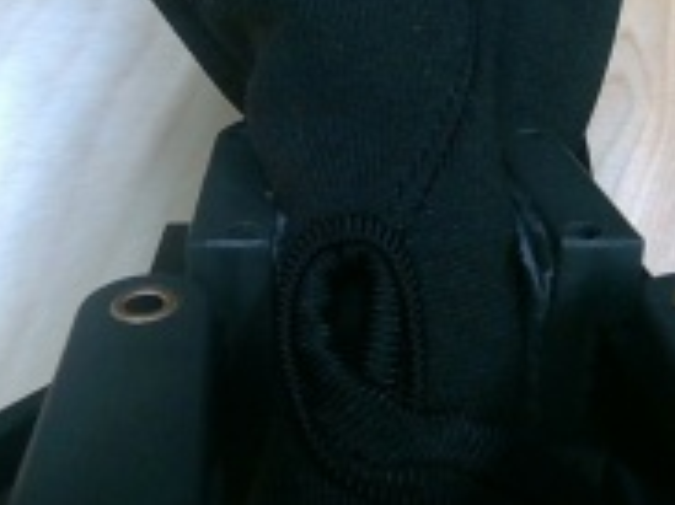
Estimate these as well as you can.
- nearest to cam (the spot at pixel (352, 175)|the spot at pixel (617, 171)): the spot at pixel (352, 175)
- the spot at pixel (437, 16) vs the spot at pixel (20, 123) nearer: the spot at pixel (437, 16)
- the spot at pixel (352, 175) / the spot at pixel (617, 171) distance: 131mm
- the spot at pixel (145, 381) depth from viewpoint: 67mm
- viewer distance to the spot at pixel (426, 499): 85mm
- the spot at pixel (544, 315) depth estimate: 85mm
